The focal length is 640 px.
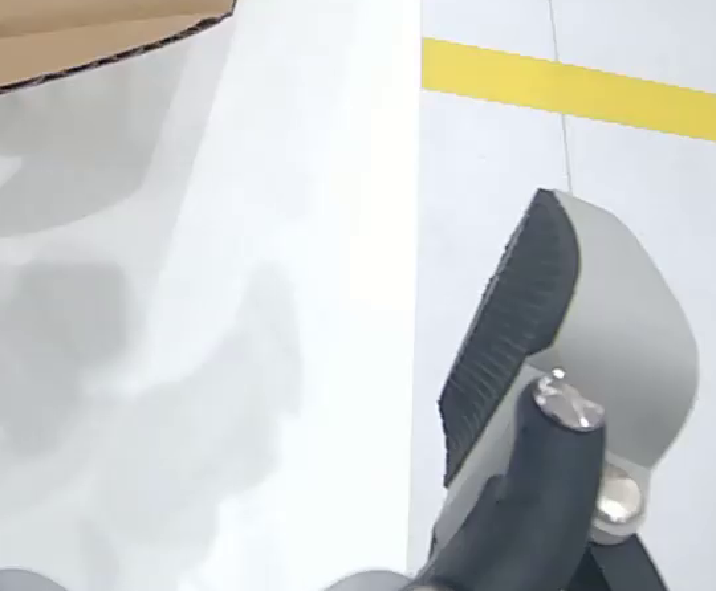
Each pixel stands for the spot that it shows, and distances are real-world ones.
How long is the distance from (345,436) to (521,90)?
896 millimetres

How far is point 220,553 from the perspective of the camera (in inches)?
8.99

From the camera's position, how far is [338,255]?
255 millimetres

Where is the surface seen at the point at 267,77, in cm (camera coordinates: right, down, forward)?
(-3.7, -8.8, 25.6)

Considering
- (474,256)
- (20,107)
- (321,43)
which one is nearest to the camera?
(20,107)

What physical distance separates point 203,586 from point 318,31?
8.42 inches

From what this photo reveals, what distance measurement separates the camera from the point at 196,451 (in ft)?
0.754

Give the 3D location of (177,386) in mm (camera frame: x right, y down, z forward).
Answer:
(-64, 33, 230)

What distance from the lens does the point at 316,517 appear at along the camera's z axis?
24.0cm

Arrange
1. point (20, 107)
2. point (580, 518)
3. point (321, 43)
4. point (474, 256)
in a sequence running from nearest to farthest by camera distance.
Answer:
point (580, 518) < point (20, 107) < point (321, 43) < point (474, 256)

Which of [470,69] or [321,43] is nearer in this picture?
[321,43]

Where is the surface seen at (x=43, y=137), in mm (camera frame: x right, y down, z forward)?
(-121, -57, 224)

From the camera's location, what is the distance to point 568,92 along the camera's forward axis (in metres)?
1.052

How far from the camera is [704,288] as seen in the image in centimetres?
109.9

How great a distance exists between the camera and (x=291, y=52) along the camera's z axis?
0.261 metres

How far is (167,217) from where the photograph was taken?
0.236 meters

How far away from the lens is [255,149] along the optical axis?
0.250m

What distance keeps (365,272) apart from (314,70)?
8.7cm

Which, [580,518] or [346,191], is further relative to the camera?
[346,191]

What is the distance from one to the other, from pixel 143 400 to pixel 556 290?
17.2 centimetres

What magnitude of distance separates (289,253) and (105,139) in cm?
8.4

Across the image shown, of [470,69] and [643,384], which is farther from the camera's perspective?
[470,69]
